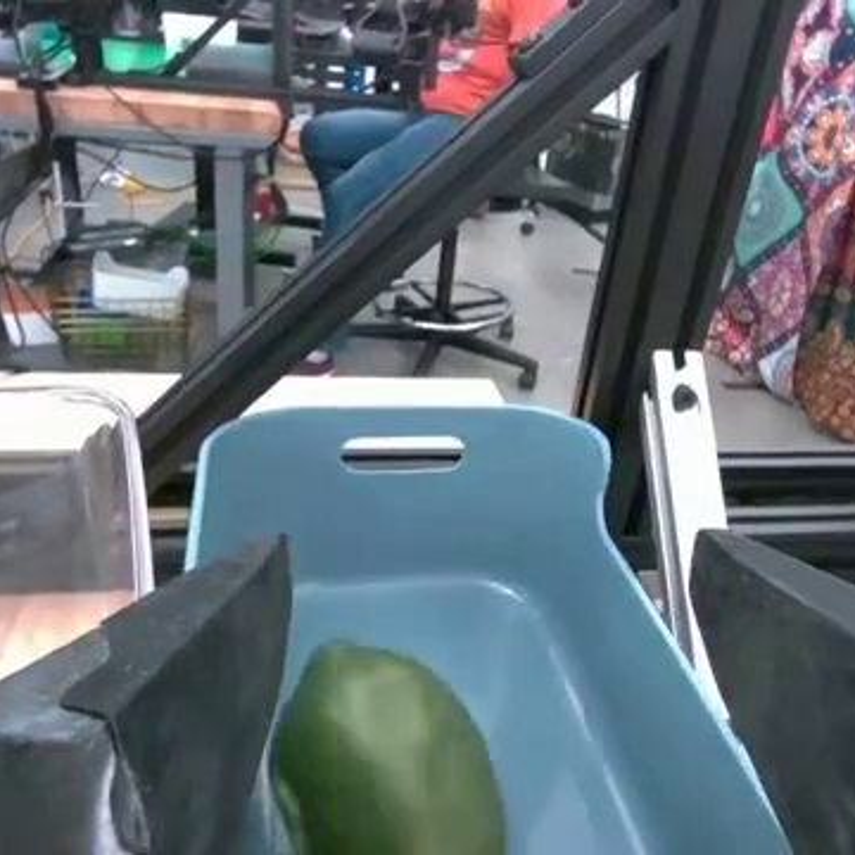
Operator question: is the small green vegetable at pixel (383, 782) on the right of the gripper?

No.

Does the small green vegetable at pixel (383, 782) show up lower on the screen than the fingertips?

Yes.

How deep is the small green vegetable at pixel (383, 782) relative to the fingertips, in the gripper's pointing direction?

27 mm forward.

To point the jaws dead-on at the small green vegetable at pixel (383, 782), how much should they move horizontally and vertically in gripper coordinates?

18 mm left / 65 mm down.

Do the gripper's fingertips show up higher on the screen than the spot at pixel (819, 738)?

Yes.

